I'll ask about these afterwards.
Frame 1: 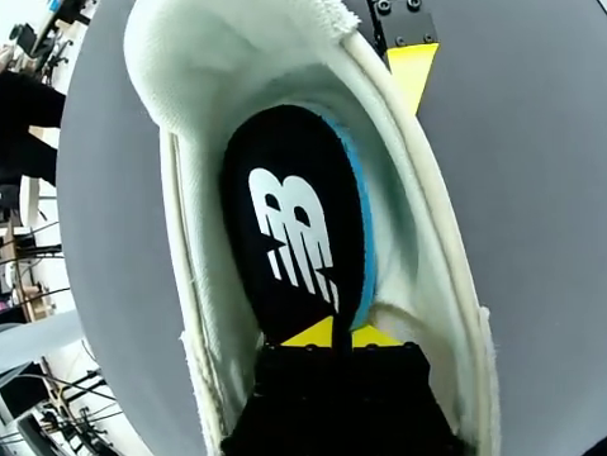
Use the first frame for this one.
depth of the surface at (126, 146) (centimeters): 19.1
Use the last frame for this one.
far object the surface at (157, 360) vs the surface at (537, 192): surface at (157, 360)
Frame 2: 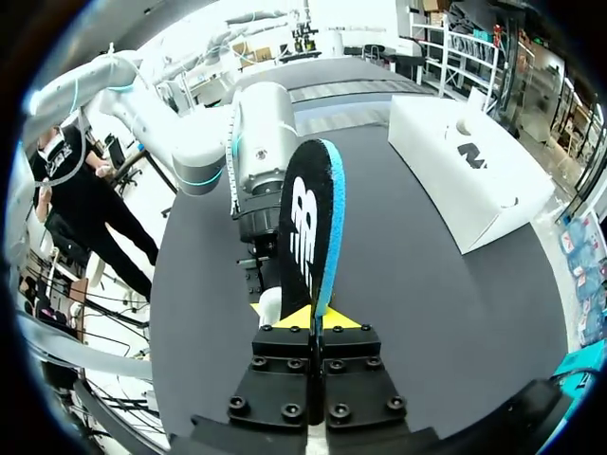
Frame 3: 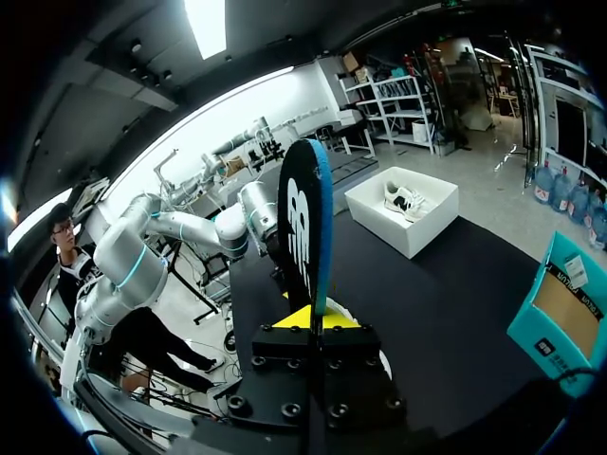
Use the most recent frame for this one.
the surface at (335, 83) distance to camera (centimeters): 395.5
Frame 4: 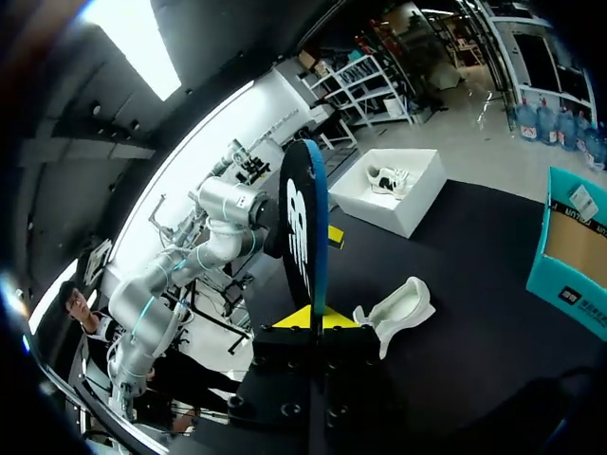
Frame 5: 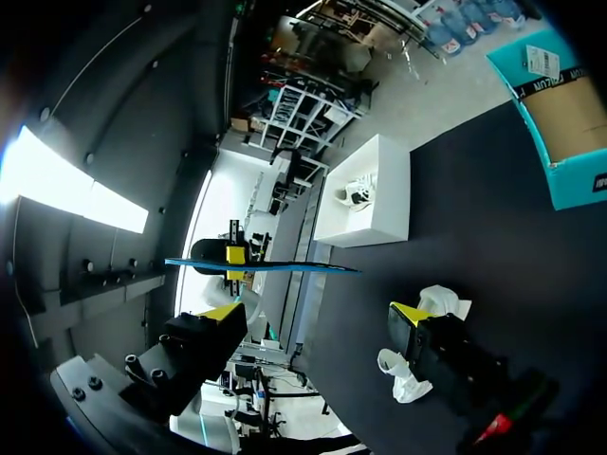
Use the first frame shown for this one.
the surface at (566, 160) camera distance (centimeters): 9.7
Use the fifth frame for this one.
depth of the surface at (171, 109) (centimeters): 232.8
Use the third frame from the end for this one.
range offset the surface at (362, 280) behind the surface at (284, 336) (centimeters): 55.8
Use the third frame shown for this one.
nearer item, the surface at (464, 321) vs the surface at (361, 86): surface at (464, 321)
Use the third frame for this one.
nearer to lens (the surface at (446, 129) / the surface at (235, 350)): surface at (235, 350)
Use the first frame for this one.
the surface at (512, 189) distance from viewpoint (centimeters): 11.1
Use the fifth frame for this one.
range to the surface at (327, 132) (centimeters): 395.6
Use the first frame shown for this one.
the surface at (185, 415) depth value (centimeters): 19.9
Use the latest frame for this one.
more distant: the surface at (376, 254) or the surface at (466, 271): surface at (376, 254)
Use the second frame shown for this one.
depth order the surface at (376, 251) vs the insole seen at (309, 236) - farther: surface at (376, 251)
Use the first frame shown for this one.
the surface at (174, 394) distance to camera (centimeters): 19.9
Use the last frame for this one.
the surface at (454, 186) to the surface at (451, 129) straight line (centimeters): 18.9
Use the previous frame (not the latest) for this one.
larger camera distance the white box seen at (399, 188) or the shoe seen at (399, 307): white box
